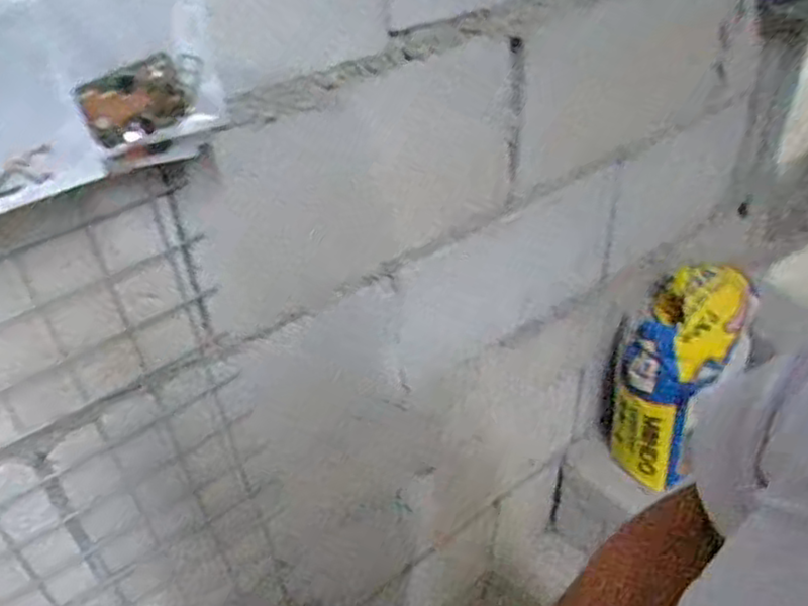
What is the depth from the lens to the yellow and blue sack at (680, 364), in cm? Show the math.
Opposite edges: (730, 264), (618, 464)
True size across the line of sight ≈ 38.2 cm
Size in the image = √((730 − 618)² + (464 − 264)²) = 229 px
Focal length ≈ 720 px
Distance from the camera = focal length × true size ÷ size in the image = 720 × 38.2 ÷ 229 = 120.1 cm
